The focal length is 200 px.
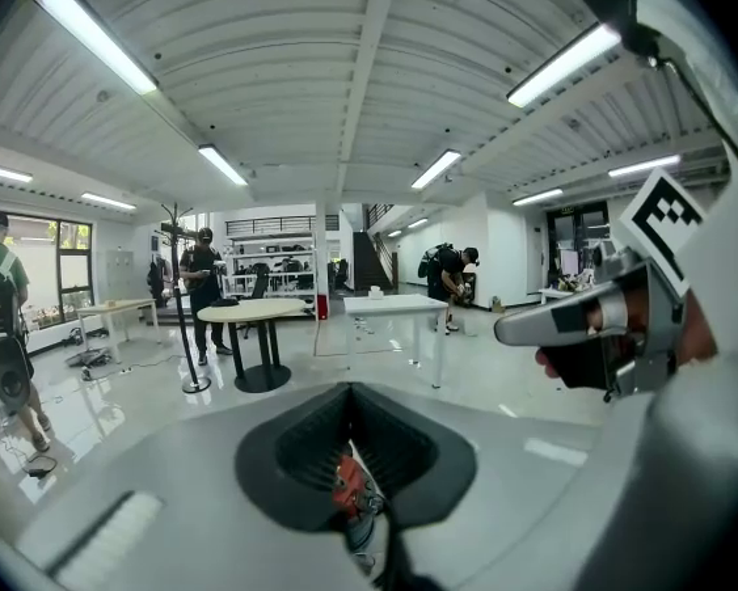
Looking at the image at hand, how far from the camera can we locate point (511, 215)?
4.02 meters

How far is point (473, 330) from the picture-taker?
2987 millimetres

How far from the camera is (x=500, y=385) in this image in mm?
1518

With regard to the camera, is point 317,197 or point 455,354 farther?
point 317,197

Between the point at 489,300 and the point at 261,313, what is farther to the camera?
the point at 489,300

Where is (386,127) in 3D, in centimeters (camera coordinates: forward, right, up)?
(199.6, 24.9, 203.6)

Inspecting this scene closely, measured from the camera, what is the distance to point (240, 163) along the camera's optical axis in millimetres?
2340

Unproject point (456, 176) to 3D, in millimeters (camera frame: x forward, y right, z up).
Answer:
(2983, 1529, 2015)

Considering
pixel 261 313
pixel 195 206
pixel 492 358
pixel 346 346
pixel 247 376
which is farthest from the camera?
pixel 195 206

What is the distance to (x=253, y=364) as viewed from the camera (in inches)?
76.34

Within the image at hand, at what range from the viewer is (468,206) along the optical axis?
4.44 m

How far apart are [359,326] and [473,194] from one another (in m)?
4.04

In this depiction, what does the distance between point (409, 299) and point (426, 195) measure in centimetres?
349.7

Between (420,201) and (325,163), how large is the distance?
272.8 centimetres

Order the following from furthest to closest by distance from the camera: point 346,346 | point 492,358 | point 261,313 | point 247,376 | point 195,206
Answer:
1. point 195,206
2. point 346,346
3. point 492,358
4. point 247,376
5. point 261,313

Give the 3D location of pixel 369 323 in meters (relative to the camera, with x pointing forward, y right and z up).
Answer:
(3.592, 0.003, -0.501)

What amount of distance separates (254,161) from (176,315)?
3.76 m

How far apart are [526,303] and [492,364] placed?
12.549 ft

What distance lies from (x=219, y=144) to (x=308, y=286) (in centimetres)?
312.4

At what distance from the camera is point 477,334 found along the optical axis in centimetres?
282.6

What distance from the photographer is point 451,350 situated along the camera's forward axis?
236.1cm

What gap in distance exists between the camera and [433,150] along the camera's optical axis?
2489 mm

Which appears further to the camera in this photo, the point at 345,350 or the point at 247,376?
the point at 345,350
